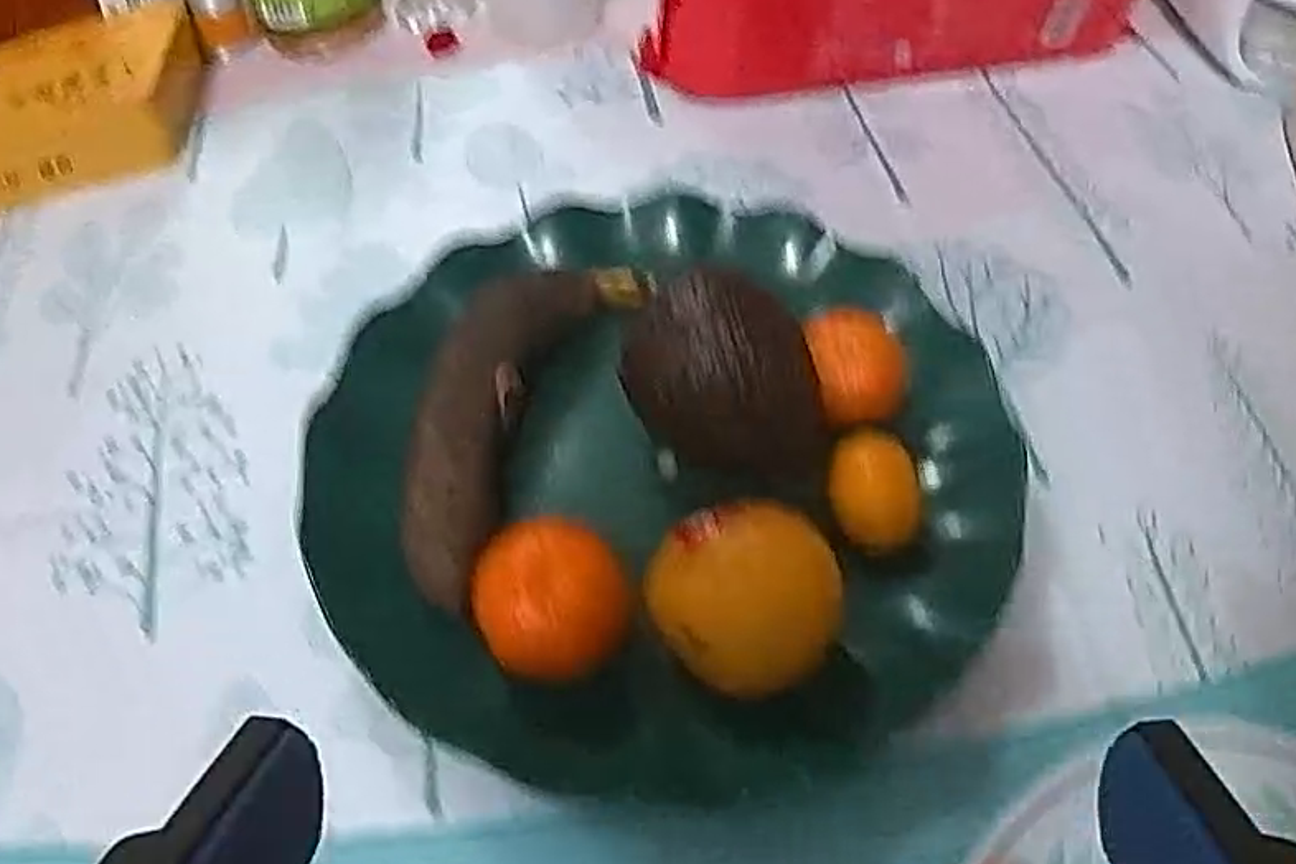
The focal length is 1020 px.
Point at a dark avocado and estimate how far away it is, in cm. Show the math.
Position in the image: (721, 391)
Endpoints: (638, 416), (814, 360)
Size in pixels = sqrt((814 - 638)^2 + (416 - 360)^2) = 185 px
Physical size ≈ 5.8 cm
Distance = focal length * physical size / size in pixels = 1020 * 5.8 / 185 = 32.0 cm
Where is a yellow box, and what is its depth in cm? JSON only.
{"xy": [38, 127], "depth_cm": 40.6}
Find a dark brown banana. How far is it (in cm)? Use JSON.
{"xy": [480, 422], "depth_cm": 32.0}
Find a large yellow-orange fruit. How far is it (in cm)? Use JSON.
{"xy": [744, 597], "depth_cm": 27.3}
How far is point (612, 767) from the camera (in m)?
0.273
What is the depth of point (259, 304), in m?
0.395
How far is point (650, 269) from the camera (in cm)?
38.9
